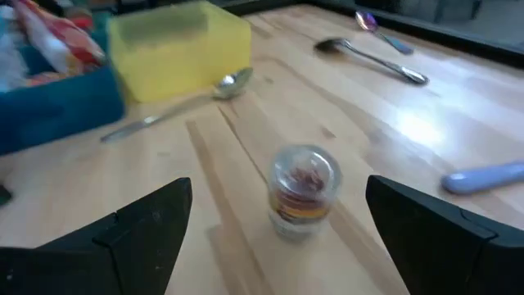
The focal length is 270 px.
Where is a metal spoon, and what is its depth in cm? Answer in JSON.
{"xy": [332, 45], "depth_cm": 45.3}
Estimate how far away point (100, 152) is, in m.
0.292
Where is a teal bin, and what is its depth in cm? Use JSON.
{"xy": [59, 109], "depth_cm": 29.1}
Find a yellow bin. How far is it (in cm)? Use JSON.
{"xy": [181, 44], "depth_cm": 33.6}
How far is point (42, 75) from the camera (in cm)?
33.3
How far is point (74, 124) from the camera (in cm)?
30.9
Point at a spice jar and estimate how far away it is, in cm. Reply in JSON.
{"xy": [306, 175], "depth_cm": 15.9}
